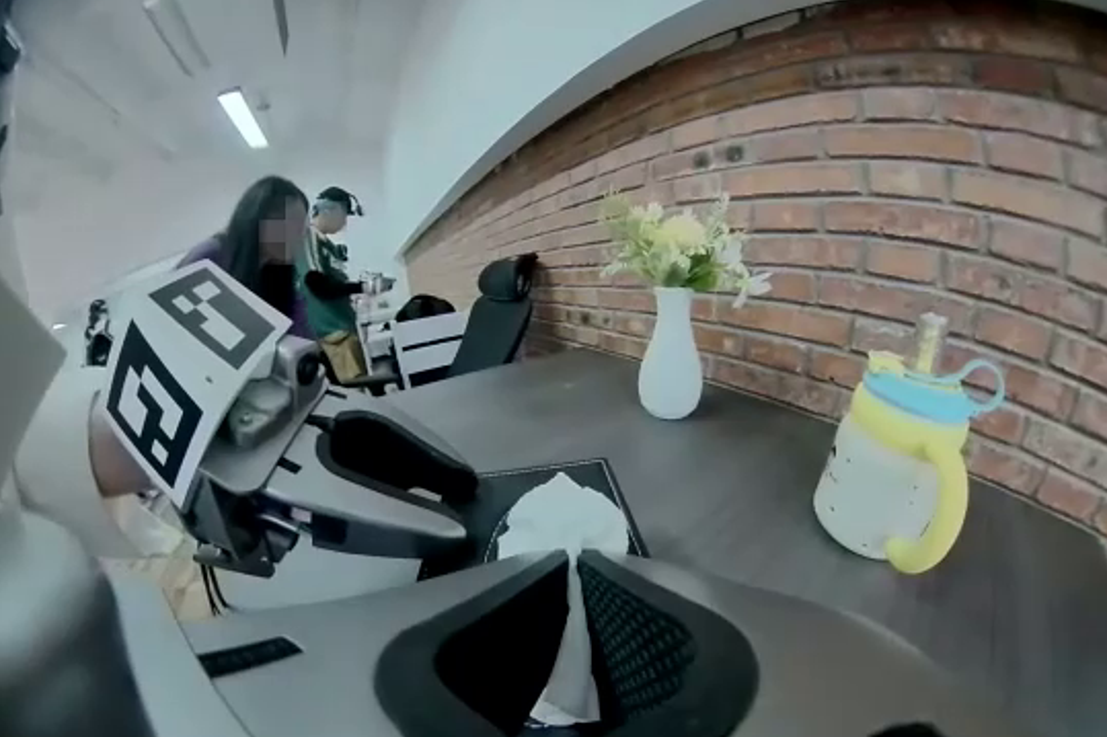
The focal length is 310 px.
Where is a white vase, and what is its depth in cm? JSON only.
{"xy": [672, 366], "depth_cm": 46.2}
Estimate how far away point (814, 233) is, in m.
0.392
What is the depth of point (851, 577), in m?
0.199
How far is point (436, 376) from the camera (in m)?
1.361
